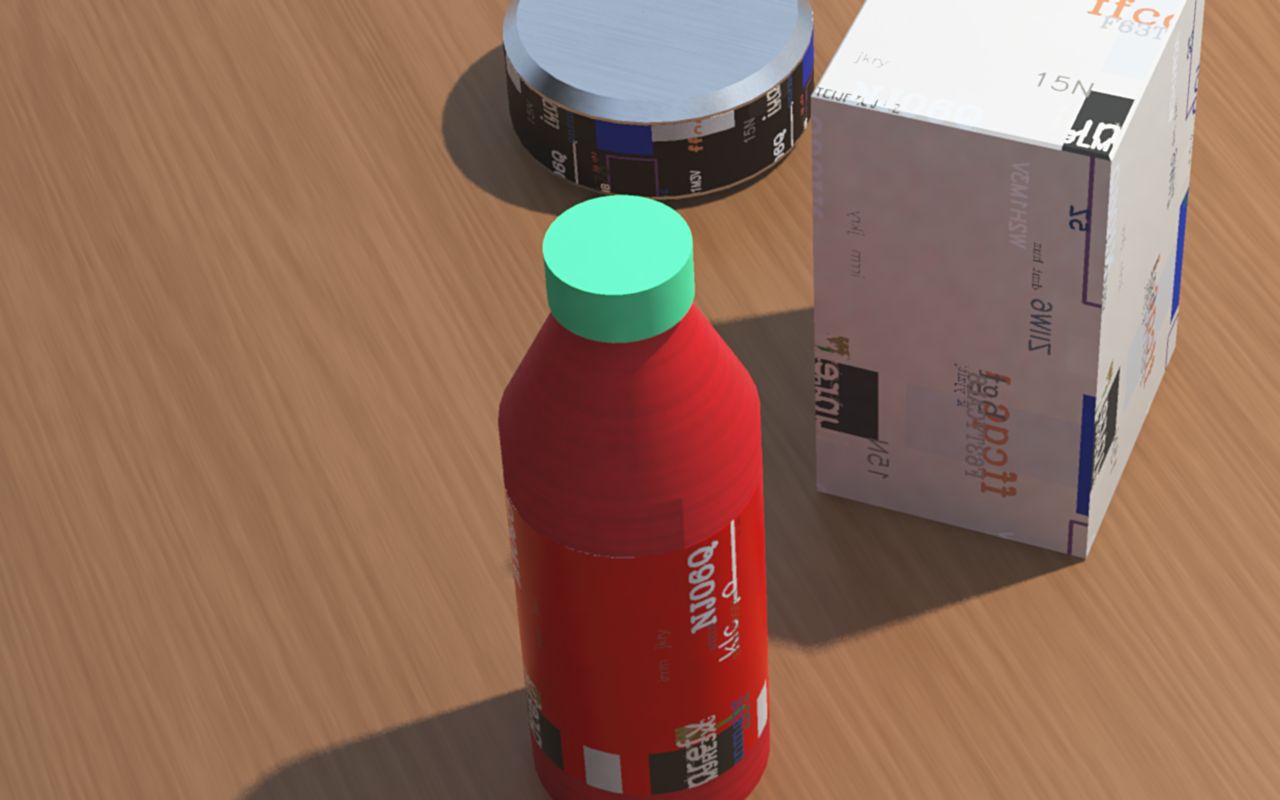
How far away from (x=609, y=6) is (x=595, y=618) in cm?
26.2

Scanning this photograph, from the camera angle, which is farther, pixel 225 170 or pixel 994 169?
pixel 225 170

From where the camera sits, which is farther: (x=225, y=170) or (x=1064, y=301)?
(x=225, y=170)

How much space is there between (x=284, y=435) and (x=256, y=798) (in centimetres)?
11.9

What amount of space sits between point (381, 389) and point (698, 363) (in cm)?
20.1

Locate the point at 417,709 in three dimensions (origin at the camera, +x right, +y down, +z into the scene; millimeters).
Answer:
(-52, 73, 805)

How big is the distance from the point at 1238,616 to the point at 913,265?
11.8 centimetres

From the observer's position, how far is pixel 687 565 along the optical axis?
716 millimetres

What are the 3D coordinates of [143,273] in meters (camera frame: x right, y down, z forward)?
(-0.133, -0.034, 0.921)

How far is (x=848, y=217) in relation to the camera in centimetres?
78.3

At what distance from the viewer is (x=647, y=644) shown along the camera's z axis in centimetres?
72.9

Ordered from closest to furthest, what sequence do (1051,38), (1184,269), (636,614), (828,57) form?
(636,614) < (1051,38) < (1184,269) < (828,57)

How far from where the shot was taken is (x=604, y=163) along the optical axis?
0.922 metres

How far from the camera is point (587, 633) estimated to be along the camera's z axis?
73.0 centimetres

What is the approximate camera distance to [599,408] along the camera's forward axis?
0.694 metres

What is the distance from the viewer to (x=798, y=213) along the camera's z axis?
92.6 centimetres

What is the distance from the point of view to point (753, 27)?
0.929 meters
